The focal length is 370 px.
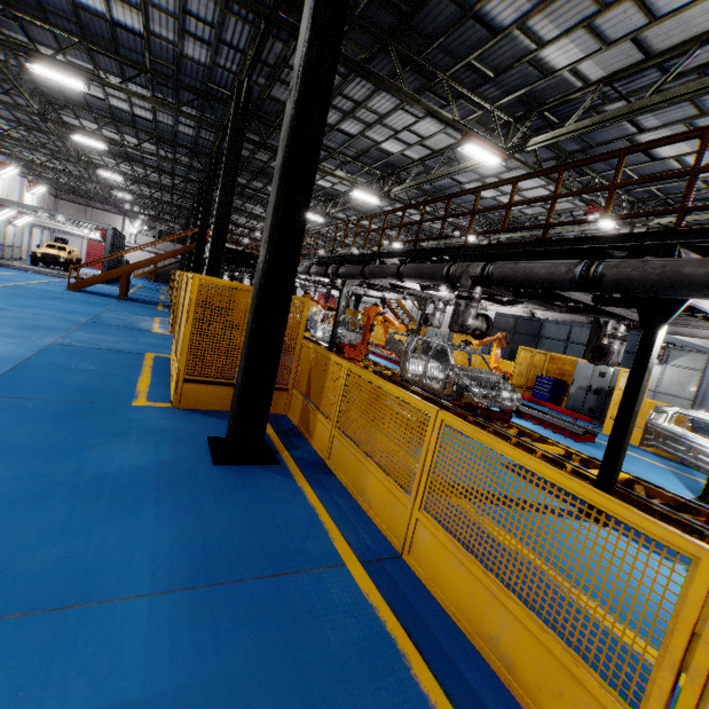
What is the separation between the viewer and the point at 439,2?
26.3 feet

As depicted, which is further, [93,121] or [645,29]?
[93,121]

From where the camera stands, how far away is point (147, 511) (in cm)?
342

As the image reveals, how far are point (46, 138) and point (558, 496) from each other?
1399 inches

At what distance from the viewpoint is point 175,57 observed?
1229 centimetres

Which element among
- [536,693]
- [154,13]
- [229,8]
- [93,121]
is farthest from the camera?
[93,121]

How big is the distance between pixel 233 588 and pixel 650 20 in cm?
1176

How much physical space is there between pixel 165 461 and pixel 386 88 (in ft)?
33.4

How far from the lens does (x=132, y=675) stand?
204 cm

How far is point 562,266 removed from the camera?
5672 mm

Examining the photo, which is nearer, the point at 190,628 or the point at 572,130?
the point at 190,628

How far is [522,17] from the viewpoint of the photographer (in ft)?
25.9

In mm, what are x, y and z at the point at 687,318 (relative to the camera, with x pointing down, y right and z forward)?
(-760, 7141, 7866)

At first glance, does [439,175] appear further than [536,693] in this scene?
Yes

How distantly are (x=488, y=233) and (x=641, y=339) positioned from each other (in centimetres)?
380

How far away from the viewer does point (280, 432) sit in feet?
19.9

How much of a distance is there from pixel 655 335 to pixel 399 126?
39.8 ft

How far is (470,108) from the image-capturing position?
11.5m

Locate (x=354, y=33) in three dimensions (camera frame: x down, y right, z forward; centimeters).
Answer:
(-832, 0, 948)

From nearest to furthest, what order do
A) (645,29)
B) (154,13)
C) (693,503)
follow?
(693,503) → (645,29) → (154,13)

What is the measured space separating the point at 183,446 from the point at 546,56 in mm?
11630

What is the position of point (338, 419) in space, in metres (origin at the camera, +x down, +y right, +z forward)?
(0.92, -0.23, 5.18)

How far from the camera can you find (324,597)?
2877 millimetres
